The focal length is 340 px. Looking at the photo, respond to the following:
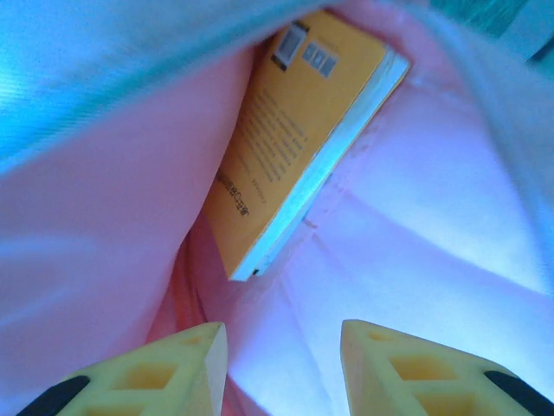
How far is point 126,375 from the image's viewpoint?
0.07 meters

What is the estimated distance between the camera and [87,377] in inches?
2.50

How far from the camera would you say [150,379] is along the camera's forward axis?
0.07 meters

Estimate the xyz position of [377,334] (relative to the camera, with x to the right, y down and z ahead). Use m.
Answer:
(0.023, 0.030, 0.080)

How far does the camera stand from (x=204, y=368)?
0.228 ft

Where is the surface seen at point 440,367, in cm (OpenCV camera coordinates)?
(3.3, 3.3, 6.8)

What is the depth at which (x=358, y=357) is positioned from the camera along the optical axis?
2.96 inches

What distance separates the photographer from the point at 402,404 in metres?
0.05

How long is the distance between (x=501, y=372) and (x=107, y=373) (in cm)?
7.5

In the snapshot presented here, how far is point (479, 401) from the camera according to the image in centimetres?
5.6

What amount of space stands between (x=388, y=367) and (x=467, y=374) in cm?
1.4

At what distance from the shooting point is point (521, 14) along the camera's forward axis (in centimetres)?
20.5

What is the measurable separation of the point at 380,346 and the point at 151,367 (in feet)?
0.16

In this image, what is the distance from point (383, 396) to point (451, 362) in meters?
0.02

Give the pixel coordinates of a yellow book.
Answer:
(294, 138)
